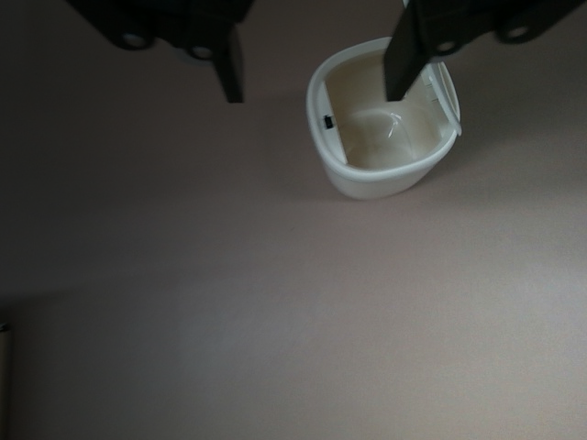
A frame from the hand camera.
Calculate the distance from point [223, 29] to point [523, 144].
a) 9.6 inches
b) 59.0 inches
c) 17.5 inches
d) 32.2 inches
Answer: c) 17.5 inches
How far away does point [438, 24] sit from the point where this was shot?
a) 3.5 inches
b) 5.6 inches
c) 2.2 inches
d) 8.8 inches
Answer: a) 3.5 inches
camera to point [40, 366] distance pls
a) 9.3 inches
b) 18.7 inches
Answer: b) 18.7 inches
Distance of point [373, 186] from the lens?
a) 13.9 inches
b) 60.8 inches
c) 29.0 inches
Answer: a) 13.9 inches
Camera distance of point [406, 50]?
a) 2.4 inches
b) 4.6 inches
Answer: b) 4.6 inches
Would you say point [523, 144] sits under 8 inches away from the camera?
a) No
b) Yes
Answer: a) No
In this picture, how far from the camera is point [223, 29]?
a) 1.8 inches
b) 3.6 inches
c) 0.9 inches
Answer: b) 3.6 inches
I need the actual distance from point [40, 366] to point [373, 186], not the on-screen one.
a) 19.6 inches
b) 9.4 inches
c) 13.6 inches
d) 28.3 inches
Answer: a) 19.6 inches
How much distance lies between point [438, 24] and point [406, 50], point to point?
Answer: 1.1 inches
